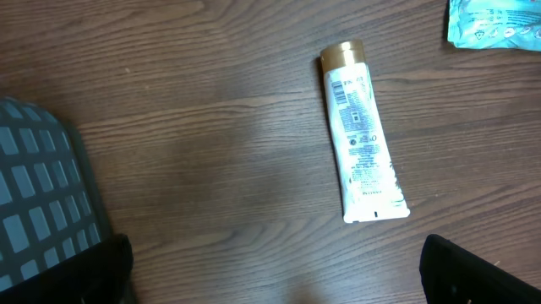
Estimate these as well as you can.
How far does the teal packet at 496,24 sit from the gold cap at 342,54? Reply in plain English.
About 202 millimeters.
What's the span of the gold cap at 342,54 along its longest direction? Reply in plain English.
Roughly 47 millimeters.
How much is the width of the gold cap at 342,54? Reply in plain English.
24 millimeters, roughly.
